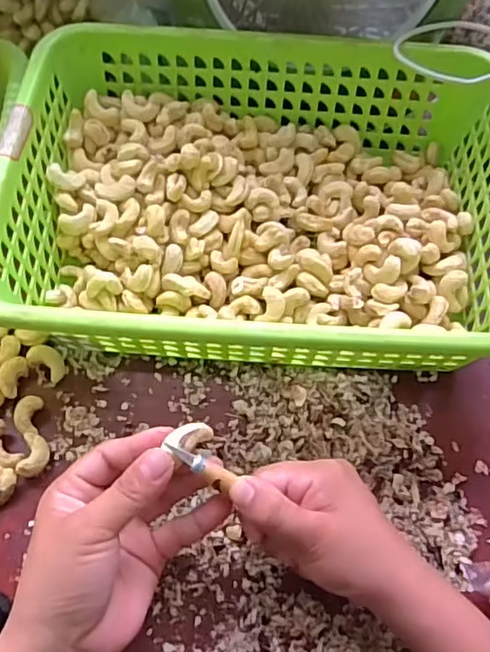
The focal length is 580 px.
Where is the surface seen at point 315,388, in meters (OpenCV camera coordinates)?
(0.046, 0.044, 0.386)

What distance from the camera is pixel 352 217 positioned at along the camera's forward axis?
1.529ft

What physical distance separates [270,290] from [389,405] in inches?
4.50

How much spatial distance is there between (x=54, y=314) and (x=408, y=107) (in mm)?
335

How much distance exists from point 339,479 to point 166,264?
0.662ft

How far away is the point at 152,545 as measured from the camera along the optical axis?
0.996ft

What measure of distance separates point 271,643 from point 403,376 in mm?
196

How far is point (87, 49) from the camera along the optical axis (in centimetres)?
45.0

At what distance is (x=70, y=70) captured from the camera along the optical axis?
0.450 metres

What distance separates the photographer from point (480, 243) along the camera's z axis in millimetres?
421

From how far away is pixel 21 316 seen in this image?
0.313m

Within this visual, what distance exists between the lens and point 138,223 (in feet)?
1.374

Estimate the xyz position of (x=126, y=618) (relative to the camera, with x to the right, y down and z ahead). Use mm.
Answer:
(-59, 146, 275)

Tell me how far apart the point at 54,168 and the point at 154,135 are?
0.086 metres

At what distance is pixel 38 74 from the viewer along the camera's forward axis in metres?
0.421

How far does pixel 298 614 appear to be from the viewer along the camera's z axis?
12.75 inches

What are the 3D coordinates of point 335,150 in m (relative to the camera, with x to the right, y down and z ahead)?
(0.072, -0.139, 0.479)
